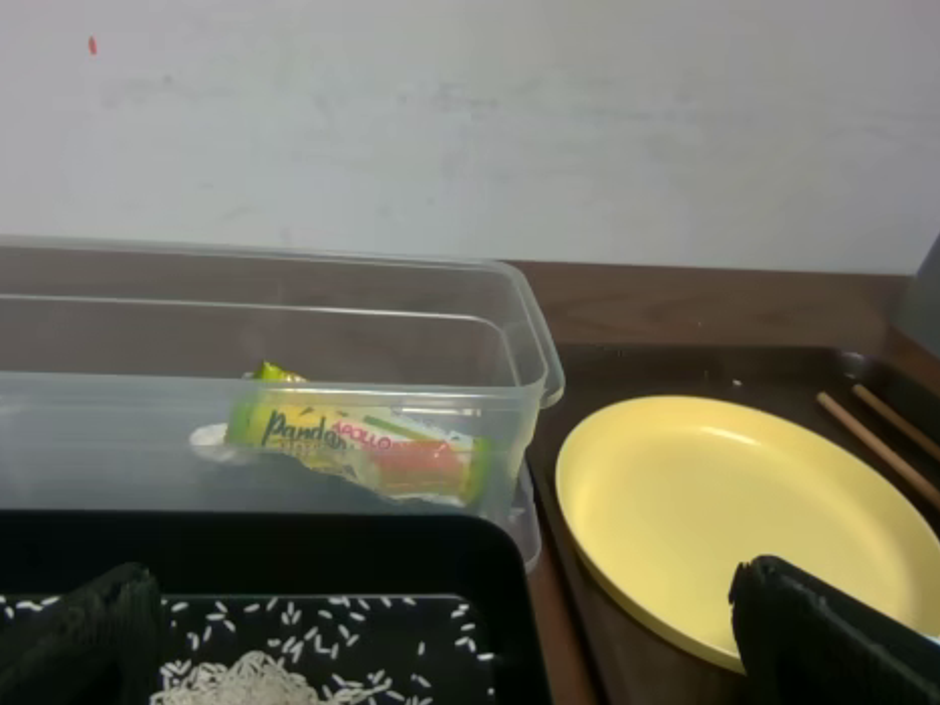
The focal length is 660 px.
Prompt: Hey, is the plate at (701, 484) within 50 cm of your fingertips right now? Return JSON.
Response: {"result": true}

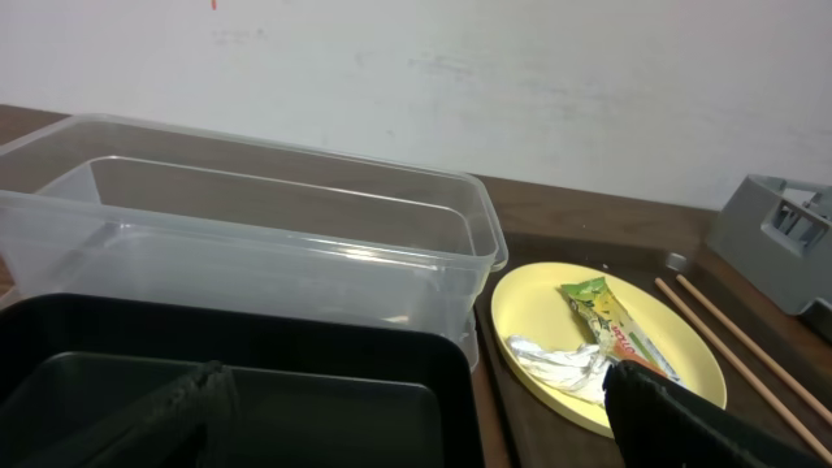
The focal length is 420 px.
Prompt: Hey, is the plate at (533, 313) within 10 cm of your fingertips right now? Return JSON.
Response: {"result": false}

